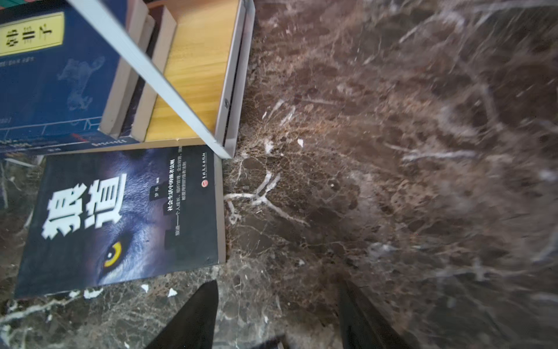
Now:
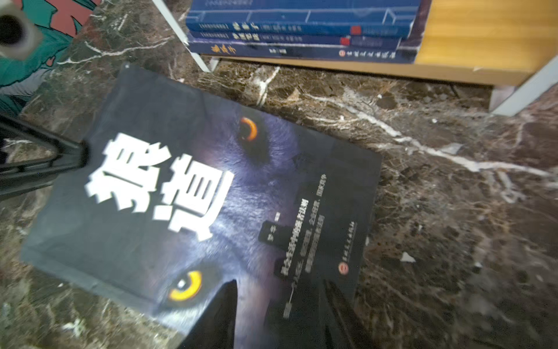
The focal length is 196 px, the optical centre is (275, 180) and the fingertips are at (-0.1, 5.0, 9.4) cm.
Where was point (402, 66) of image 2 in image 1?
[139, 144]
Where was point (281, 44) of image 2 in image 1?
[51, 146]
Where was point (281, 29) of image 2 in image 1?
[32, 139]
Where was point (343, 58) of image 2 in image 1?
[99, 146]
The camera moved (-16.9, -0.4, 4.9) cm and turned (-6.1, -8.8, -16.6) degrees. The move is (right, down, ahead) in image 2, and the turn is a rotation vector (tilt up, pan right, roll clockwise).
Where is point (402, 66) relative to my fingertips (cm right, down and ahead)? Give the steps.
In image 1: (139, 144)
Lens distortion: small
Without the rotation = (139, 144) rotated by (6.1, 8.8, 16.6) degrees = (193, 94)
Shift in x = 193 - 402 = -209 px
Pixels from centre = 193 - 275 = -82 px
Depth = (focal length * move right - pixels from centre * move ahead) / shift = (196 * (-16.9) - (-82) * 4.9) / (-209) = (-3312.4 - (-401.8)) / (-209) = -2910.6 / (-209) = 13.9 cm
Right of the camera ~ 9.0 cm
Down from the camera ~ -7.6 cm
From the fingertips = (right, down, depth) - fingertips = (9.0, -7.6, 13.9) - (-0.1, 5.0, 9.4) = (9.1, -12.6, 4.5) cm
Is that point where the fingertips would close? no
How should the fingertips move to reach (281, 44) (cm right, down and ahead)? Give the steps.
In image 1: (51, 146)
Lens distortion: small
Without the rotation = (51, 146) rotated by (6.1, 8.8, 16.6) degrees = (122, 78)
Shift in x = 122 - 281 = -159 px
Pixels from centre = 122 - 275 = -153 px
Depth = (focal length * move right - pixels from centre * move ahead) / shift = (196 * (-16.9) - (-153) * 4.9) / (-159) = (-3312.4 - (-749.7)) / (-159) = -2562.7 / (-159) = 16.1 cm
Right of the camera ~ 0.5 cm
Down from the camera ~ -10.5 cm
From the fingertips = (right, down, depth) - fingertips = (0.5, -10.5, 16.1) - (-0.1, 5.0, 9.4) = (0.6, -15.5, 6.7) cm
Is that point where the fingertips would close? no
